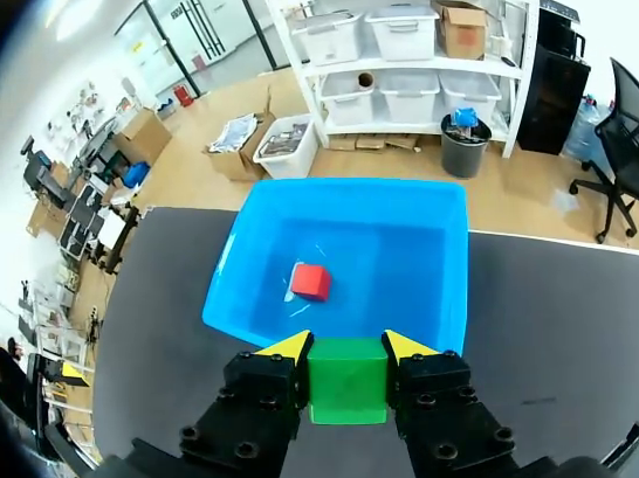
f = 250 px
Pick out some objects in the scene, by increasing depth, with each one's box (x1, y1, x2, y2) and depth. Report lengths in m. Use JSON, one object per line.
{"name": "red cube", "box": [290, 264, 331, 302], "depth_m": 0.232}
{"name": "blue plastic bin", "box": [202, 179, 468, 353], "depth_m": 0.262}
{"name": "white plastic storage box", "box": [439, 70, 502, 125], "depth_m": 0.987}
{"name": "white plastic storage box", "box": [378, 69, 440, 124], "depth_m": 1.037}
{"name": "gray trash can", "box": [441, 115, 492, 178], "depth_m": 1.050}
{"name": "white plastic storage box", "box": [320, 71, 375, 125], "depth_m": 1.145}
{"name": "white plastic storage box", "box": [253, 115, 318, 179], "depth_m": 1.292}
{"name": "cardboard box", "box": [202, 95, 276, 181], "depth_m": 1.336}
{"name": "red fire extinguisher", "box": [173, 84, 194, 108], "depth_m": 2.494}

